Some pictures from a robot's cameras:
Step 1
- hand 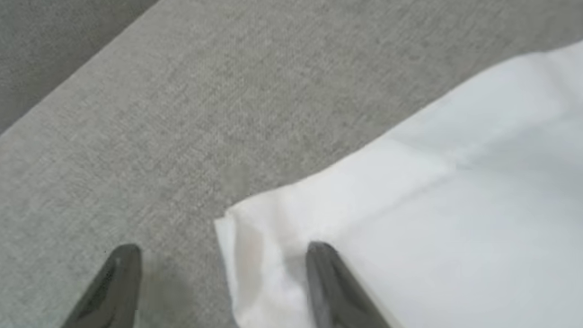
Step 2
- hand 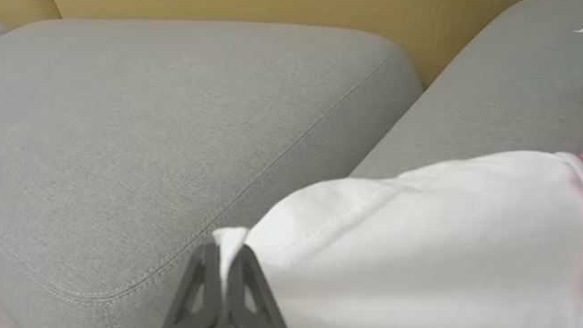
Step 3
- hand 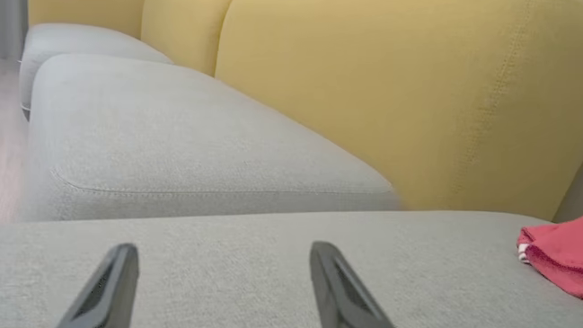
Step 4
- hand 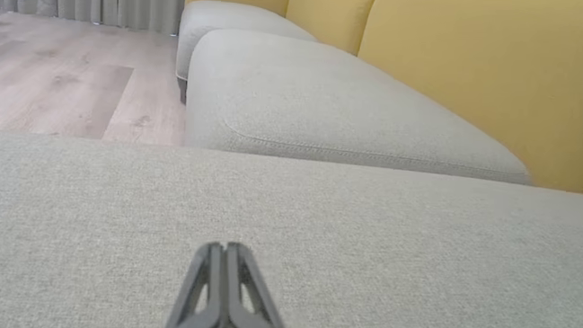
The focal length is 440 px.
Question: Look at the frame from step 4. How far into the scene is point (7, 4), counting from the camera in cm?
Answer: Roughly 310.4 cm

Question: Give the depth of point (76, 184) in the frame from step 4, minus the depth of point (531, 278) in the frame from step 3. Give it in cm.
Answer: -7.6 cm

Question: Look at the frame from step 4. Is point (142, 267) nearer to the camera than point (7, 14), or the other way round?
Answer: Point (142, 267)

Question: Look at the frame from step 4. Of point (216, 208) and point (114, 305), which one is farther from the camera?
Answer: Point (216, 208)

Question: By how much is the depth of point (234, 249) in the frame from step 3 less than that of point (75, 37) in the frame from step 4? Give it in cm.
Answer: 235.1 cm

